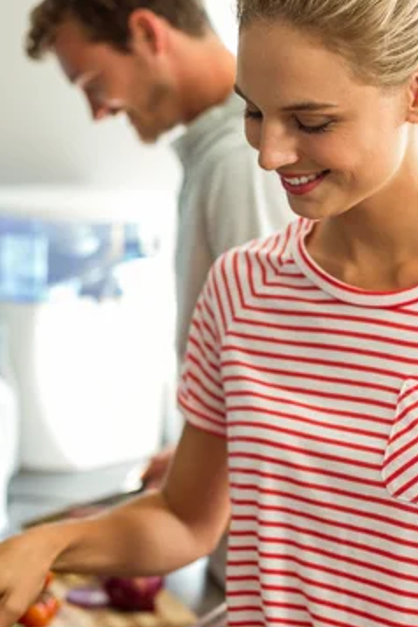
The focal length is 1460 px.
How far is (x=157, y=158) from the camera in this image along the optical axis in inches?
116

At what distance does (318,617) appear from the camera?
123cm

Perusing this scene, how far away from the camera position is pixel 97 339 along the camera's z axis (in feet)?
8.57

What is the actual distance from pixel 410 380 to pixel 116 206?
1.52 metres

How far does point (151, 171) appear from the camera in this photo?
2.96 m

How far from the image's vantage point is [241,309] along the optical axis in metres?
1.32

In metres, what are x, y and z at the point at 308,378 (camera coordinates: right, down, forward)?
(0.09, 0.06, 1.26)

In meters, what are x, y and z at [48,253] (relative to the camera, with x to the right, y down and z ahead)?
(-0.29, -0.11, 2.67)

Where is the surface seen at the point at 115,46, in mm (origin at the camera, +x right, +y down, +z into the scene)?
(-135, -384, 2118)

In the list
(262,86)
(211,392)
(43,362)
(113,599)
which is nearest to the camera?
(262,86)

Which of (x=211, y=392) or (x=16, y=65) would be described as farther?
(x=16, y=65)

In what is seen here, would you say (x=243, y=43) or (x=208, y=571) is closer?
(x=243, y=43)

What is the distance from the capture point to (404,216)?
1.22 meters

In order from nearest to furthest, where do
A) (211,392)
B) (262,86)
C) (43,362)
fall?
(262,86) < (211,392) < (43,362)

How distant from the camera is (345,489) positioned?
121cm

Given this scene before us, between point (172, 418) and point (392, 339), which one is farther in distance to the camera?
point (172, 418)

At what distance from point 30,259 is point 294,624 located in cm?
153

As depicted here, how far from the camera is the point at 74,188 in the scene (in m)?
2.89

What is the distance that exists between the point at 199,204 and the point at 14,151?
1.17 metres

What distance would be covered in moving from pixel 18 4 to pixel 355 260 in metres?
1.84

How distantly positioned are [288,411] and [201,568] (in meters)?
0.91

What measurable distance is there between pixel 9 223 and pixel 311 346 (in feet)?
4.86

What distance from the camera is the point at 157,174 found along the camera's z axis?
2956 millimetres
